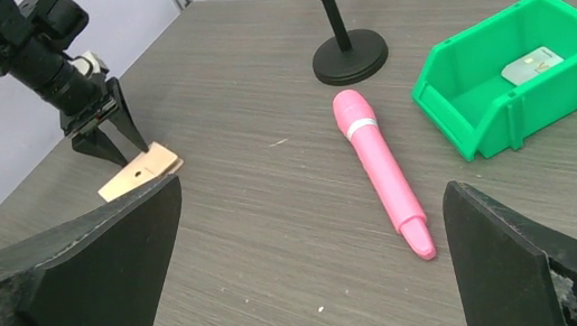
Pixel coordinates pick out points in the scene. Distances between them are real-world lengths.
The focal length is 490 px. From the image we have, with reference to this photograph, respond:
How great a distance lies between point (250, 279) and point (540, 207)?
0.292 metres

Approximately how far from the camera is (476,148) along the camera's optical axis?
0.460 metres

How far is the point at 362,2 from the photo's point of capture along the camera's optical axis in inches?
30.48

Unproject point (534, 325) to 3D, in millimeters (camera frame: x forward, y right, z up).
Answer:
(87, 45, -30)

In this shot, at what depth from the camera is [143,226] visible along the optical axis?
4.96 inches

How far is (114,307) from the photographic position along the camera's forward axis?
110 millimetres

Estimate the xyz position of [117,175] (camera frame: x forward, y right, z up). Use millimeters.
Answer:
(694, -239, -16)

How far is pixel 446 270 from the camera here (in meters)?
0.434

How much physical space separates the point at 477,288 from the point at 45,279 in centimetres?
9.3

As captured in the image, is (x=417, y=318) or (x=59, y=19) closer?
(x=417, y=318)

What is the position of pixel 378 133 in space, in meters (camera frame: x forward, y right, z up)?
(0.531, 0.100, 0.033)

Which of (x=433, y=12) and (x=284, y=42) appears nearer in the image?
(x=433, y=12)

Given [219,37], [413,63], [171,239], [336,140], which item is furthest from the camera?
[219,37]

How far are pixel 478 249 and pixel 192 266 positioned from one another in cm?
46.8

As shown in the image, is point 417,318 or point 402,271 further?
point 402,271

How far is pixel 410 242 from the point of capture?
0.444m

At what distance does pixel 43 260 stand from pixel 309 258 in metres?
0.423

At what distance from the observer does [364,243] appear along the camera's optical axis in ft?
1.588

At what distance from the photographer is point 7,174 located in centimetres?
84.6

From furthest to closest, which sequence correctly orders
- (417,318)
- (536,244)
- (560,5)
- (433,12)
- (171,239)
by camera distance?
1. (433,12)
2. (560,5)
3. (417,318)
4. (171,239)
5. (536,244)

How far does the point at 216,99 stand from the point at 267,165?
18.7 cm

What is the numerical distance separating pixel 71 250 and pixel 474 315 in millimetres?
94

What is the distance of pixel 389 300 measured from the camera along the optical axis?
0.437 metres
